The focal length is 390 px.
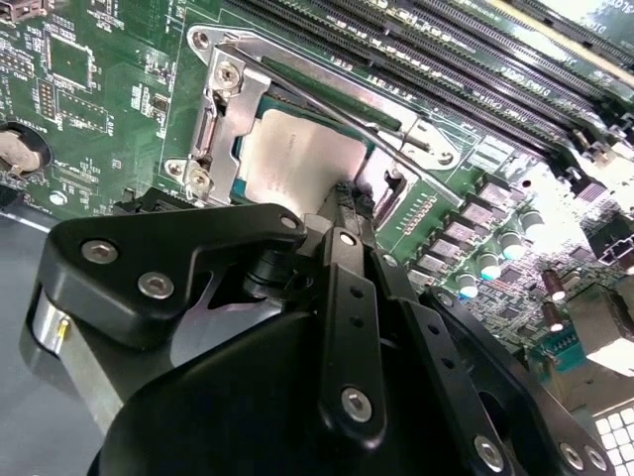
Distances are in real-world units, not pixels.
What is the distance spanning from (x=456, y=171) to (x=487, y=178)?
0.011 meters

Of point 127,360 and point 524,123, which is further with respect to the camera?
point 524,123

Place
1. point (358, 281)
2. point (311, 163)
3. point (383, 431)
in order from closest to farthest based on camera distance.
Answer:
point (383, 431), point (358, 281), point (311, 163)

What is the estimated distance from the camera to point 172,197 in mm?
177

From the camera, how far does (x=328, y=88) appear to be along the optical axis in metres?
0.132

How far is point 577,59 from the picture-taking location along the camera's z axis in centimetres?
11.3

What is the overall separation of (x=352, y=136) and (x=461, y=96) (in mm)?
37

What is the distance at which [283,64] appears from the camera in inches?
5.07

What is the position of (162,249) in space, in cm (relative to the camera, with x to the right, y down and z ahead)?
(-3.1, 0.3, 8.1)

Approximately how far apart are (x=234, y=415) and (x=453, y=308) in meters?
0.078

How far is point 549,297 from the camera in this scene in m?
0.180

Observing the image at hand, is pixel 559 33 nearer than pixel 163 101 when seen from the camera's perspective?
Yes

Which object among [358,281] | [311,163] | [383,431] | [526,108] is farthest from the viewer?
[311,163]

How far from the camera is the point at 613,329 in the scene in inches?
6.01

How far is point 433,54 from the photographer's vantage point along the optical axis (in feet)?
0.390

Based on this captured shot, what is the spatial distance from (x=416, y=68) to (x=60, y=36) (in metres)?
0.123

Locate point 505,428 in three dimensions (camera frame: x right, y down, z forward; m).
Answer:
(0.045, 0.045, 0.091)

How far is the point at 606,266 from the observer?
0.534 feet

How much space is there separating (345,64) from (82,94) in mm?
103

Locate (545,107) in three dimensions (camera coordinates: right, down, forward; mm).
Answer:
(72, -40, 122)

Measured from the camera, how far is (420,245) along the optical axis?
17.2 cm

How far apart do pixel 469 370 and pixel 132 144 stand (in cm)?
15.0
